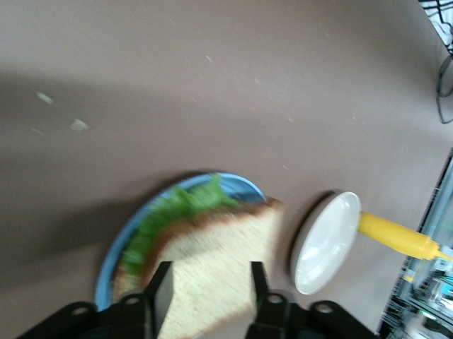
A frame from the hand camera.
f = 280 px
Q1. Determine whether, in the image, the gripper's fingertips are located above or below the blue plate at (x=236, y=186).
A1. Below

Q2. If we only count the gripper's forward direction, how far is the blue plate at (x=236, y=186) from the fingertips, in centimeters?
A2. Approximately 14 centimeters

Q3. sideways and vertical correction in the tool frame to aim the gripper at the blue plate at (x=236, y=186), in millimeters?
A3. Right 19 millimeters, up 35 millimeters

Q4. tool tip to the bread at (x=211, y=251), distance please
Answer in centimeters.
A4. Approximately 7 centimeters

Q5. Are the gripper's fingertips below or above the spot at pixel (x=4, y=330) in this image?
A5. Above

